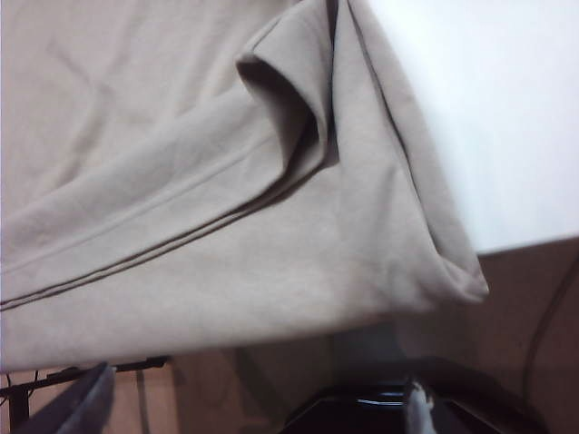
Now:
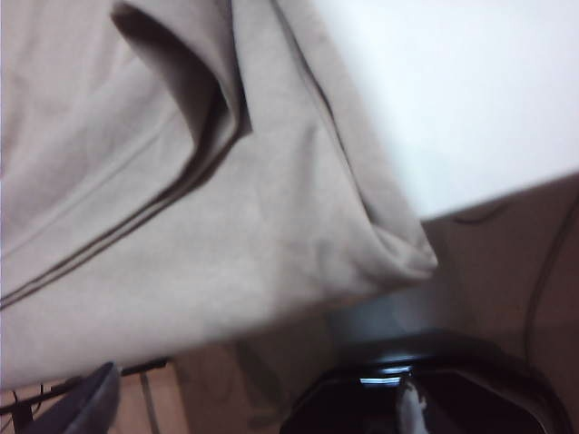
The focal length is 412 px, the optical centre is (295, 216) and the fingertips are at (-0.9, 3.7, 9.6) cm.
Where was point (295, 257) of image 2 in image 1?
[369, 274]
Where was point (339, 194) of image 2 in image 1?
[412, 226]
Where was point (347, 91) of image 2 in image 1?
[425, 143]
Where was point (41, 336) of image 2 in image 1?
[103, 319]
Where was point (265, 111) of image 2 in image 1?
[355, 151]
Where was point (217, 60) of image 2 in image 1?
[320, 107]
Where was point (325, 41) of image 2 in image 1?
[411, 101]
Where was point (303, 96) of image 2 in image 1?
[387, 143]
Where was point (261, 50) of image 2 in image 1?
[356, 103]
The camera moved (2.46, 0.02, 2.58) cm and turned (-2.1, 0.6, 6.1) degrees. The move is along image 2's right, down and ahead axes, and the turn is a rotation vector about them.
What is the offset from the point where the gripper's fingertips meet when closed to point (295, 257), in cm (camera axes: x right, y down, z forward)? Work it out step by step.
Same point in image 1: (369, 274)
Lens distortion: small
Corrected for the turn = (369, 274) rotated by (2.1, -0.6, -6.1) degrees = (369, 251)
Disparity in x = 369 − 295 = 74 px
Pixels from centre = 369 − 295 = 74 px
Depth = (focal length × move right − pixels from centre × move ahead) / disparity = (412 × 2.46 − 74 × 2.58) / 74 = (1013.52 − 190.92) / 74 = 822.6 / 74 = 11.1 cm
Right of the camera = (x − centre x) × depth / focal length = (295 − 295) × 11.1 / 412 = 0.0 cm
Down from the camera = (y − centre y) × depth / focal length = (257 − 216) × 11.1 / 412 = 1.1 cm
From the fingertips = (right, down, depth) − fingertips = (0.0, 1.1, 11.1) − (-0.9, 3.7, 9.6) = (0.9, -2.6, 1.5) cm
Would closing now pinch that exact spot? no
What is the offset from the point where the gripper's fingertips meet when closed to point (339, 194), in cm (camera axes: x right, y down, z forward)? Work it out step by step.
Same point in image 1: (412, 226)
Lens distortion: small
Corrected for the turn = (412, 226) rotated by (2.1, -0.6, -6.1) degrees = (407, 199)
Disparity in x = 407 − 339 = 68 px
Pixels from centre = 407 − 295 = 112 px
Depth = (focal length × move right − pixels from centre × move ahead) / disparity = (412 × 2.46 − 112 × 2.58) / 68 = (1013.52 − 288.96) / 68 = 724.56 / 68 = 10.7 cm
Right of the camera = (x − centre x) × depth / focal length = (339 − 295) × 10.7 / 412 = 1.1 cm
Down from the camera = (y − centre y) × depth / focal length = (194 − 216) × 10.7 / 412 = -0.6 cm
From the fingertips = (right, down, depth) − fingertips = (1.1, -0.6, 10.7) − (-0.9, 3.7, 9.6) = (2.0, -4.3, 1.1) cm
Would closing now pinch that exact spot? no
